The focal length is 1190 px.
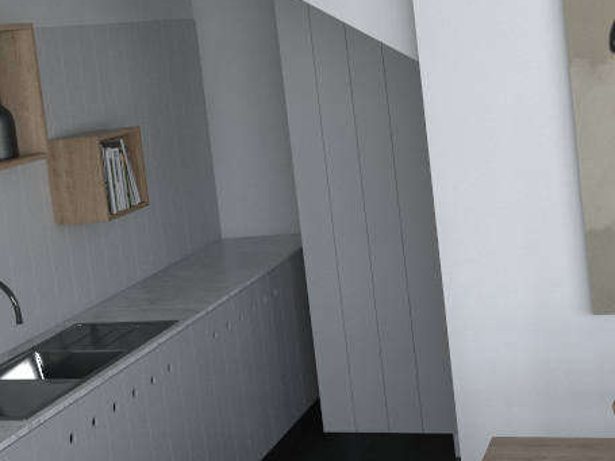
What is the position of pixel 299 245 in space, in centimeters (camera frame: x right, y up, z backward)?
(-4, -7, -600)

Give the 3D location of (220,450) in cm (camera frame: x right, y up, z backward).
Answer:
(-35, -88, -483)

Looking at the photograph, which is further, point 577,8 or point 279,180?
point 279,180

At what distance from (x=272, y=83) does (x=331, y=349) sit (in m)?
1.54

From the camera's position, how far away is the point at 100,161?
183 inches

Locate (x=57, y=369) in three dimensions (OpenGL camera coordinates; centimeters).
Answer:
(-91, -51, -432)

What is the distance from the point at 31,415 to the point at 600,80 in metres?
1.98

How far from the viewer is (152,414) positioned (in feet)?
13.9

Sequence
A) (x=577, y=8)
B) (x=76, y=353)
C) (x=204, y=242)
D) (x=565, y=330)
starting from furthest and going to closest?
1. (x=204, y=242)
2. (x=76, y=353)
3. (x=565, y=330)
4. (x=577, y=8)

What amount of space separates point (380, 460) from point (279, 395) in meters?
0.53

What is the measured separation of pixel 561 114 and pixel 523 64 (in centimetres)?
19

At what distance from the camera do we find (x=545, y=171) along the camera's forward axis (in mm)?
3874

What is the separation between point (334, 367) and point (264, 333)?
373 millimetres

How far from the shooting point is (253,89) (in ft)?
20.6

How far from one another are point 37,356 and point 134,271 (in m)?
1.15

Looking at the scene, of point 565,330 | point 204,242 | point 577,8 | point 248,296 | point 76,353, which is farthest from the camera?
point 204,242

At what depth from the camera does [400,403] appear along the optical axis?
5.45 metres

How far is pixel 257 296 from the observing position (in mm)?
5331

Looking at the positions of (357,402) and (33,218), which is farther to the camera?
(357,402)

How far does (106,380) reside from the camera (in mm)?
3929

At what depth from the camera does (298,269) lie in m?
5.89

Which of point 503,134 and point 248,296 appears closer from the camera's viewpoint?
point 503,134

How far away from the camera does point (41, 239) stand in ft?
15.3
